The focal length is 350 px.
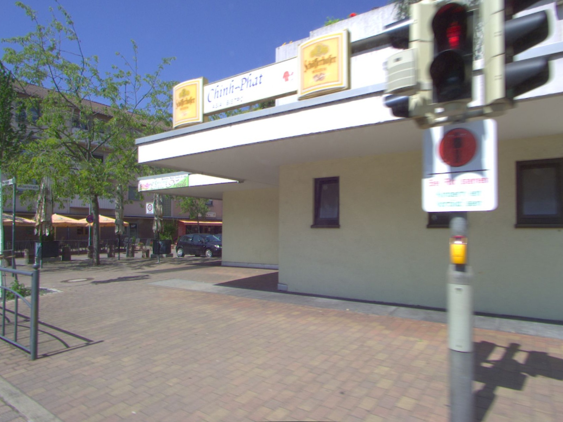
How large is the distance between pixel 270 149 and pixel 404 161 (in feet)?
8.03

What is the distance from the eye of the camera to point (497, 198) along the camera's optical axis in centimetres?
211

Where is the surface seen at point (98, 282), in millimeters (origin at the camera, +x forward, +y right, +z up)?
(8917, -4612, -1746)

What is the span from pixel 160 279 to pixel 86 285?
5.53 ft

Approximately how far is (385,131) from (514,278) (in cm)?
299

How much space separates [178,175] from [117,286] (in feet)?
13.5

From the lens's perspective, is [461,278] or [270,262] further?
[270,262]

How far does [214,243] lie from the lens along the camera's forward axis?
68.5ft

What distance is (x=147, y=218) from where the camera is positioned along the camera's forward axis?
3717 cm

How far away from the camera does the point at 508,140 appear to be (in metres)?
5.35

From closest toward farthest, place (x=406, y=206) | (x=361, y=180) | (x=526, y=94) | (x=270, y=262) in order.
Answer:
(x=526, y=94) < (x=406, y=206) < (x=361, y=180) < (x=270, y=262)

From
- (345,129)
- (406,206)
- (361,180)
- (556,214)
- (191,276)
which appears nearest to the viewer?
(345,129)

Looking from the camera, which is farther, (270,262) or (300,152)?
(270,262)

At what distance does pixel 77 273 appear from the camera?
10912 millimetres

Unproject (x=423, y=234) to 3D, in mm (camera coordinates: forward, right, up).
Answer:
(5947, 2496, -403)

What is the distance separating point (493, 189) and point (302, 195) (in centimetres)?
507

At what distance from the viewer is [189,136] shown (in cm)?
640

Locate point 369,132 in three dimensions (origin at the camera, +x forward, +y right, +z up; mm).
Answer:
(4930, 1263, 1087)

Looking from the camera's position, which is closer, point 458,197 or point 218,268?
point 458,197

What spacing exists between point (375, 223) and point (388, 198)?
51 centimetres

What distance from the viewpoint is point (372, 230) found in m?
6.48

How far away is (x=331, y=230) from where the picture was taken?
6972 millimetres

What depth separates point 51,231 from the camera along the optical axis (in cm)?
1332
